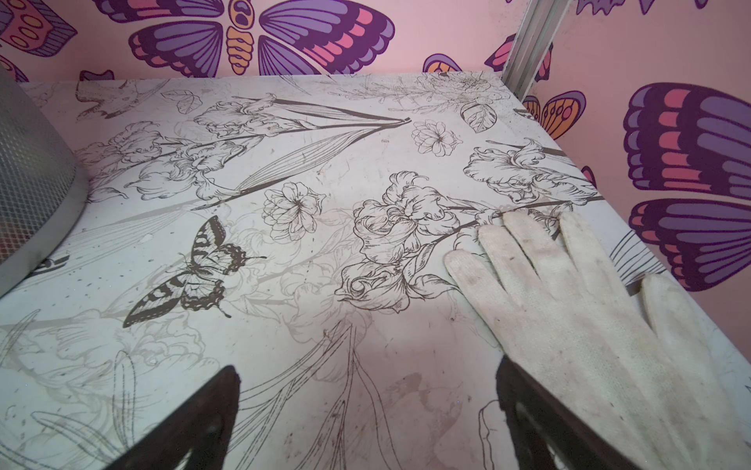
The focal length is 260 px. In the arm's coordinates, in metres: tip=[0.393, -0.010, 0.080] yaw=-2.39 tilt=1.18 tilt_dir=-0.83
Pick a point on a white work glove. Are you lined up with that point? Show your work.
White work glove: at (635, 379)
Where the gripper would land if it went straight down: (367, 415)
Gap right in the image ≈ 0.159 m
Gap up in the image ≈ 0.018 m
Image right, in the arm's axes = (cos(yaw), sin(yaw)) = (cos(-2.39), sin(-2.39)) = (-0.731, -0.683)
Image up, in the arm's axes = (-sin(yaw), cos(yaw)) = (0.683, -0.731)
Move = gap right * image right + gap up * image up = 0.159 * (-0.731, -0.683) + 0.018 * (0.683, -0.731) = (-0.104, -0.122) m
Goal = tip + move = (0.393, -0.010) + (-0.104, -0.122) = (0.289, -0.132) m
Length of the move = sqrt((-0.104)^2 + (-0.122)^2) = 0.160 m
Lined up (within 0.02 m)? 0.160 >= 0.02, so no
